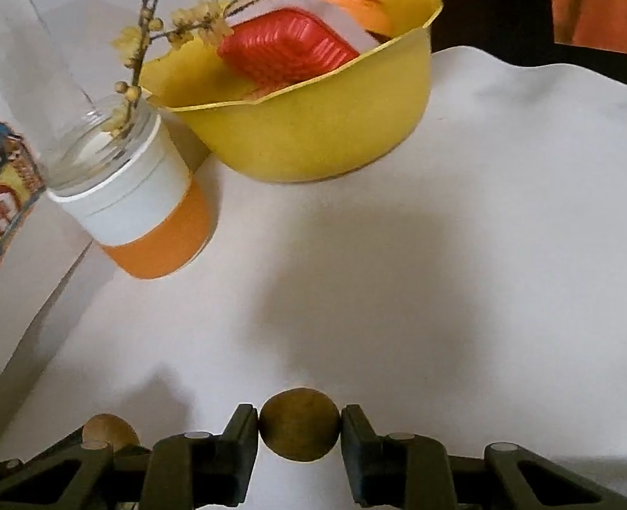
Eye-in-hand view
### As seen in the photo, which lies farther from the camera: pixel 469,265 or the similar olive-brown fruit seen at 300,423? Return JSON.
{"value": "pixel 469,265"}

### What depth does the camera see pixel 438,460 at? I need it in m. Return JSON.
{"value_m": 0.081}

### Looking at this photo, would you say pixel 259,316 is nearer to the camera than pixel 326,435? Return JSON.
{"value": false}

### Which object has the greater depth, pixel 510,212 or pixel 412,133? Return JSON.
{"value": "pixel 412,133"}

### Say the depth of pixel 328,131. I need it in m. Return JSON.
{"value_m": 0.263}

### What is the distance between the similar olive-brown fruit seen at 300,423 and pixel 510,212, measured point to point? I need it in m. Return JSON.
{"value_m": 0.190}

